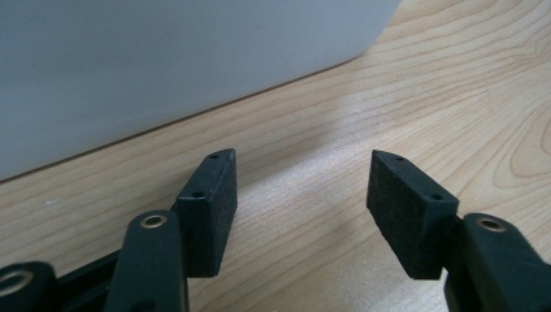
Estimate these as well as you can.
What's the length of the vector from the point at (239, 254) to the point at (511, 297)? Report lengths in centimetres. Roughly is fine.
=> Just about 8 cm.
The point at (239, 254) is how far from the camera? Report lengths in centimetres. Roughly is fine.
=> The depth is 10 cm.
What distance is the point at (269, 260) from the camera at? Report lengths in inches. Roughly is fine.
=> I'd say 4 in.
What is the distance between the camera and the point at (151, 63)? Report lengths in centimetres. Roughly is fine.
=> I'd estimate 9 cm.
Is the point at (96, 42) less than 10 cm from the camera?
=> yes
